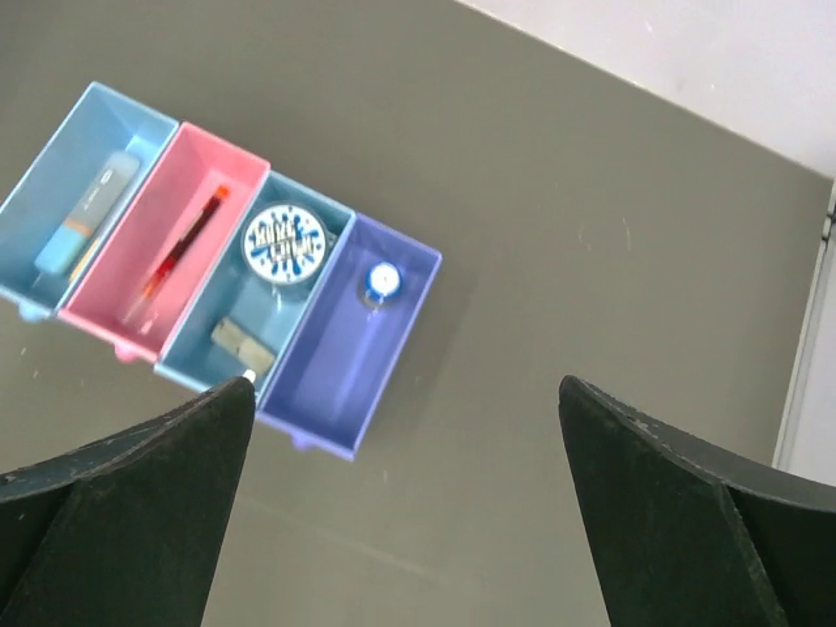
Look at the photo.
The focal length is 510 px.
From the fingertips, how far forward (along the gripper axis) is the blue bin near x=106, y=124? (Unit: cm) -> roughly 30.0 cm
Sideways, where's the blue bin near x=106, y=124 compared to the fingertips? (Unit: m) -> left by 0.245 m
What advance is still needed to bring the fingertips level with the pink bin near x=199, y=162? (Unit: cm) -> roughly 29.1 cm
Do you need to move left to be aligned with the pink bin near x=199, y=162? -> yes
